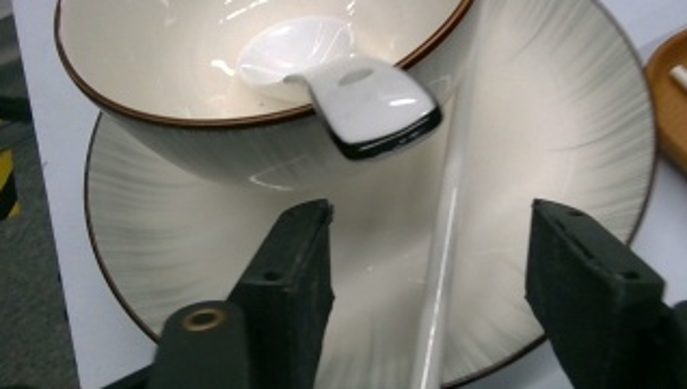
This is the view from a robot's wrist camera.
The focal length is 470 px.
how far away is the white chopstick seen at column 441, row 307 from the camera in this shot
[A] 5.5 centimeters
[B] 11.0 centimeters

[B] 11.0 centimeters

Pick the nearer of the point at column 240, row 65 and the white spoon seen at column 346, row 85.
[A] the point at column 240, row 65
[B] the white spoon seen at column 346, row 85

[B] the white spoon seen at column 346, row 85

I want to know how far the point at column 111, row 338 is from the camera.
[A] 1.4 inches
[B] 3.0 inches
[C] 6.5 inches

[C] 6.5 inches

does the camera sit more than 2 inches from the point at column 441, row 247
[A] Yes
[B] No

[A] Yes

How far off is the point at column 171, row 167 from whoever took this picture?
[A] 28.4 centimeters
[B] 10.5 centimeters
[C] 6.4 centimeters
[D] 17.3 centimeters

[D] 17.3 centimeters

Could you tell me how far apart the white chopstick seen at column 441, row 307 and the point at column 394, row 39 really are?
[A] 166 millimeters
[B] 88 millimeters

[B] 88 millimeters

